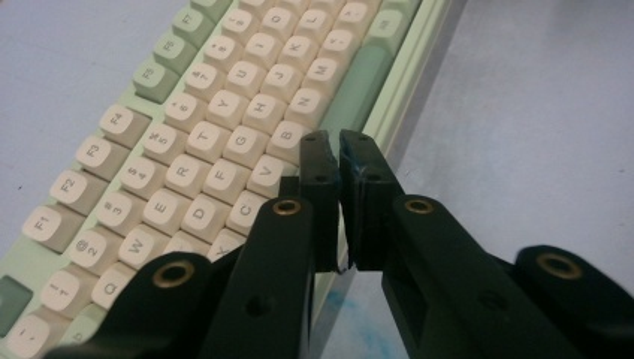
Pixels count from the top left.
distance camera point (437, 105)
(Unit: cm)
Maybe 17.0 cm.
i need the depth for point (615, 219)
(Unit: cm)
Roughly 13.4 cm from the viewpoint.
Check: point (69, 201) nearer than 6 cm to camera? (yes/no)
No.
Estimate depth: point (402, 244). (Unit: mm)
About 72 mm from the camera.
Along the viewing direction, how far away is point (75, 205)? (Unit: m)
About 0.147 m from the camera.
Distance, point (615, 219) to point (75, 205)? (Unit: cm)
I get 23.5 cm.
